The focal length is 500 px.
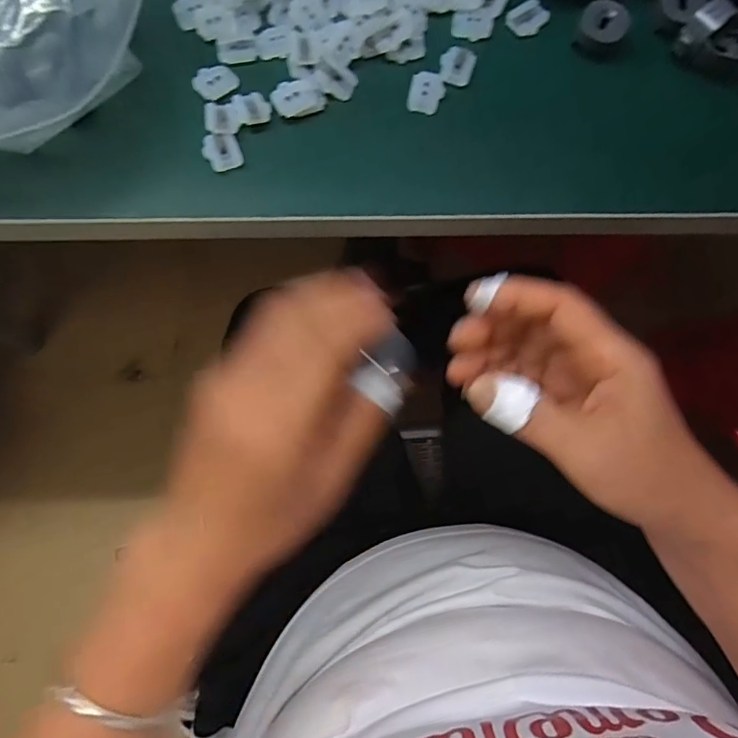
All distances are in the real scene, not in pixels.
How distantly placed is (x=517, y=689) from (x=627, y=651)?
0.081 metres

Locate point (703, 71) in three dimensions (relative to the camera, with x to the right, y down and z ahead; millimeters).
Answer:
(187, -166, 280)

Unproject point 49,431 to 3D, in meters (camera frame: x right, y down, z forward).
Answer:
(-0.698, 0.137, 1.095)

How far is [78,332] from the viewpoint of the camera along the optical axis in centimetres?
109.4

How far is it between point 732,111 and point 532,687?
0.336 meters

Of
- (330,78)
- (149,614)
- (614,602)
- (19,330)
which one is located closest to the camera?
(149,614)

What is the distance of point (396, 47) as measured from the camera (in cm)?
27.4

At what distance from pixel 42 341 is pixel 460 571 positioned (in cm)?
103.6

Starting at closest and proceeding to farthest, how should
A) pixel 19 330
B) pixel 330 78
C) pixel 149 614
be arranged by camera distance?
1. pixel 149 614
2. pixel 330 78
3. pixel 19 330

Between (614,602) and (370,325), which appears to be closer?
(370,325)

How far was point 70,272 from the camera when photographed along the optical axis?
104.6 centimetres

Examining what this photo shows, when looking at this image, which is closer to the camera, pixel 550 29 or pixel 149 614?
pixel 149 614

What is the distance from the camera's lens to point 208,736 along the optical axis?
1.299ft

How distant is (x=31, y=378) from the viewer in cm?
104.1

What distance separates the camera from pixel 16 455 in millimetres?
1046

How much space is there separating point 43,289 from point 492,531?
1023mm

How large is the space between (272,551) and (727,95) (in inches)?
13.48

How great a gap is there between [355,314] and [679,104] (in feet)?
0.770

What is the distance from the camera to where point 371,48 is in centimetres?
27.5

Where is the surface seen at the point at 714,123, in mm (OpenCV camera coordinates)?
(198, -141, 287)

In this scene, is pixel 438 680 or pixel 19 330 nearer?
pixel 438 680

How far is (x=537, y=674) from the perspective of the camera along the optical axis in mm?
274

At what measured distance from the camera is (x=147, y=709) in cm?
21.8
